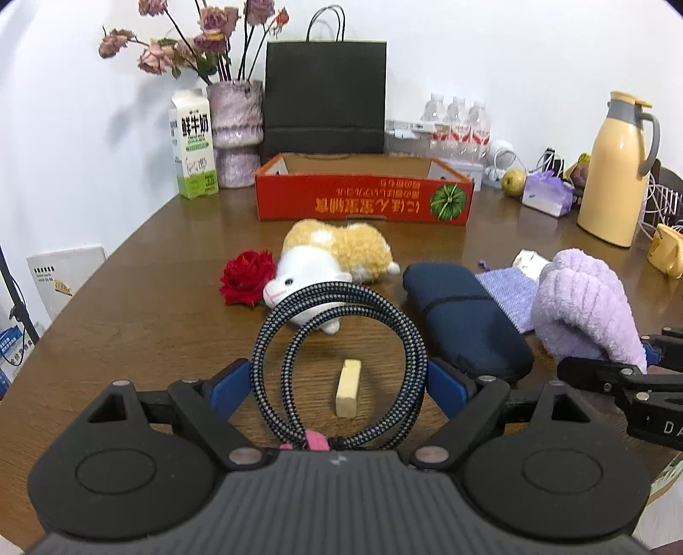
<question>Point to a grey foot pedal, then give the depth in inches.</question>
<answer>Not visible</answer>
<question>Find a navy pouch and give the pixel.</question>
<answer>(x=465, y=325)</answer>
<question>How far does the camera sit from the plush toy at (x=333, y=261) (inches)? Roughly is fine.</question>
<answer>10 inches</answer>
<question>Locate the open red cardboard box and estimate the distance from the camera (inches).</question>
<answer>(x=363, y=201), 18 inches</answer>
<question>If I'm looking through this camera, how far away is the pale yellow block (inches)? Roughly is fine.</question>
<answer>7 inches</answer>
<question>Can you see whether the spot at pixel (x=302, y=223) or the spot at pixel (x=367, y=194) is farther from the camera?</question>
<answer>The spot at pixel (x=367, y=194)</answer>
